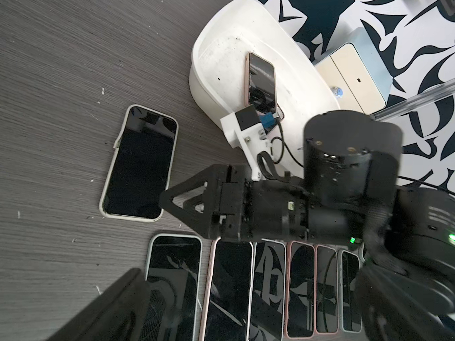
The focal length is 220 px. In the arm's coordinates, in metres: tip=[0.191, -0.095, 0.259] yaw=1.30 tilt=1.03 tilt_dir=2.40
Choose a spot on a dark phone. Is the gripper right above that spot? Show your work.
Dark phone: at (261, 82)
Going straight down, the gripper lands at: (128, 265)
Gap right in the image ≈ 0.195 m
Gap up in the image ≈ 0.335 m
Image right, in the arm's axes = (cos(yaw), sin(yaw)) = (cos(1.30), sin(1.30)) = (0.267, 0.964)
Image up, in the arm's axes = (-sin(yaw), cos(yaw)) = (-0.964, 0.267)
Move = gap right · image right + gap up · image up = 0.195 · (0.267, 0.964) + 0.335 · (-0.964, 0.267) = (-0.271, 0.277) m
New position = tip + move = (0.191, -0.095) + (-0.271, 0.277) = (-0.080, 0.182) m
Distance to move = √((-0.271)² + 0.277²) = 0.388 m
Lined up (within 0.02 m)? 0.388 ≥ 0.02, so no
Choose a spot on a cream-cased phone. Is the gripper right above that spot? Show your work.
Cream-cased phone: at (140, 164)
Going straight down, the gripper lands at: (128, 265)
Gap right in the image ≈ -0.008 m (measured parallel to the ground, though from here the point appears right of the landing spot)
Gap up in the image ≈ 0.122 m
Image right, in the arm's axes = (cos(yaw), sin(yaw)) = (cos(1.30), sin(1.30)) = (0.267, 0.964)
Image up, in the arm's axes = (-sin(yaw), cos(yaw)) = (-0.964, 0.267)
Move = gap right · image right + gap up · image up = -0.008 · (0.267, 0.964) + 0.122 · (-0.964, 0.267) = (-0.120, 0.025) m
New position = tip + move = (0.191, -0.095) + (-0.120, 0.025) = (0.071, -0.070) m
Distance to move = √((-0.120)² + 0.025²) = 0.123 m
Lined up (within 0.02 m)? 0.123 ≥ 0.02, so no
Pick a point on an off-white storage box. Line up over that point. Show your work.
Off-white storage box: at (216, 57)
Going straight down, the gripper lands at: (128, 265)
Gap right in the image ≈ 0.098 m
Gap up in the image ≈ 0.366 m
Image right, in the arm's axes = (cos(yaw), sin(yaw)) = (cos(1.30), sin(1.30)) = (0.267, 0.964)
Image up, in the arm's axes = (-sin(yaw), cos(yaw)) = (-0.964, 0.267)
Move = gap right · image right + gap up · image up = 0.098 · (0.267, 0.964) + 0.366 · (-0.964, 0.267) = (-0.327, 0.192) m
New position = tip + move = (0.191, -0.095) + (-0.327, 0.192) = (-0.136, 0.097) m
Distance to move = √((-0.327)² + 0.192²) = 0.379 m
Lined up to begin with (within 0.02 m)? 0.379 ≥ 0.02, so no
